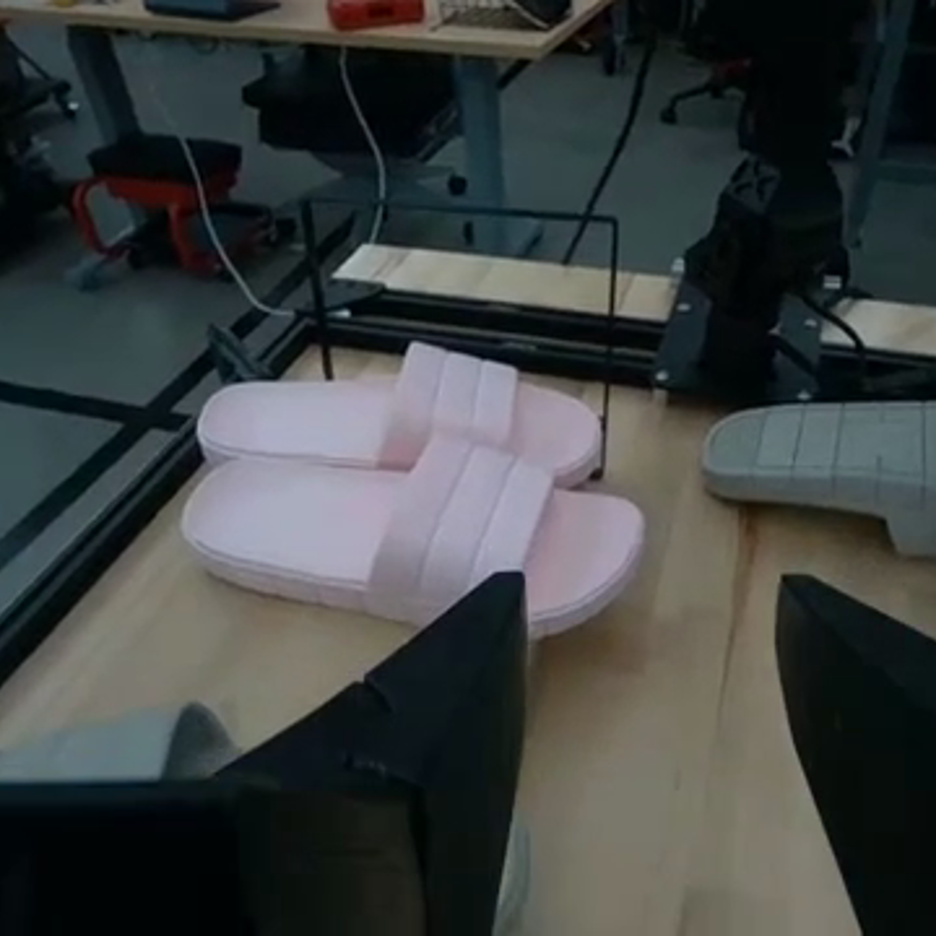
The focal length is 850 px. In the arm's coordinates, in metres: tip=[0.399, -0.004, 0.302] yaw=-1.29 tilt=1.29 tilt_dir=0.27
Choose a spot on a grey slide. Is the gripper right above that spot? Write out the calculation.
Grey slide: at (926, 466)
Going straight down, the gripper lands: below the image
Offset right in the image ≈ 0.198 m
Offset up in the image ≈ 0.326 m
Image right, in the arm's axes = (cos(yaw), sin(yaw)) = (cos(-1.29), sin(-1.29)) = (0.277, -0.961)
Image up, in the arm's axes = (-sin(yaw), cos(yaw)) = (0.961, 0.277)
Move = offset right × image right + offset up × image up = 0.198 × (0.277, -0.961) + 0.326 × (0.961, 0.277) = (0.368, -0.100) m
New position = tip + move = (0.399, -0.004) + (0.368, -0.100) = (0.767, -0.104) m
Length of the move = √(0.368² + (-0.100)²) = 0.381 m
Lined up (within 0.02 m)? 0.381 ≥ 0.02, so no
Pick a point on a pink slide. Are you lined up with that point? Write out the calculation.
Pink slide: at (354, 425)
Going straight down, the gripper lands: below the image
Offset right in the image ≈ -0.144 m
Offset up in the image ≈ 0.357 m
Image right, in the arm's axes = (cos(yaw), sin(yaw)) = (cos(-1.29), sin(-1.29)) = (0.277, -0.961)
Image up, in the arm's axes = (-sin(yaw), cos(yaw)) = (0.961, 0.277)
Move = offset right × image right + offset up × image up = -0.144 × (0.277, -0.961) + 0.357 × (0.961, 0.277) = (0.303, 0.237) m
New position = tip + move = (0.399, -0.004) + (0.303, 0.237) = (0.702, 0.233) m
Length of the move = √(0.303² + 0.237²) = 0.385 m
Lined up (within 0.02 m)? 0.385 ≥ 0.02, so no
